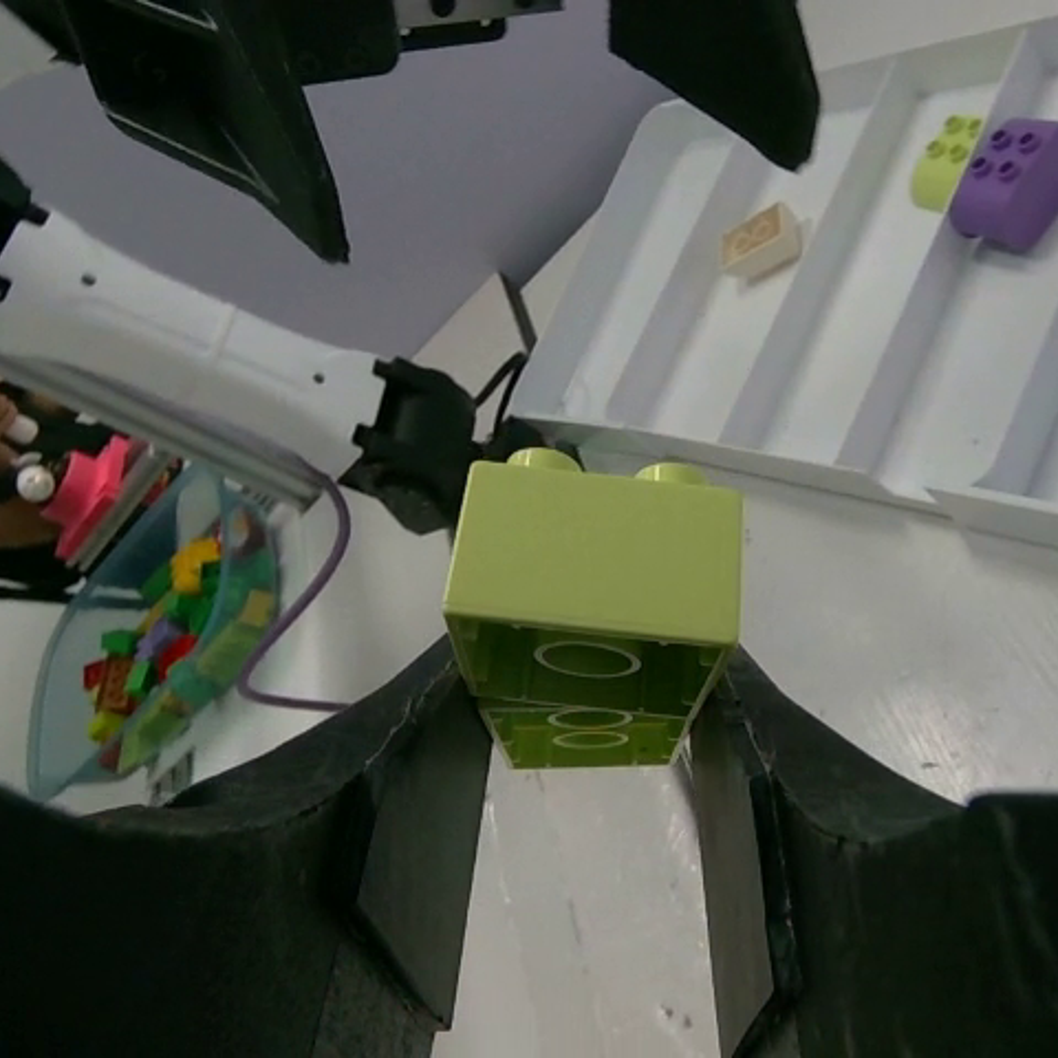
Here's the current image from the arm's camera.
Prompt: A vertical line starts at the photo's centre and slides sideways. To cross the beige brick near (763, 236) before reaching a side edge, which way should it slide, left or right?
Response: right

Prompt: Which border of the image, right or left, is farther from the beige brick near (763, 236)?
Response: left

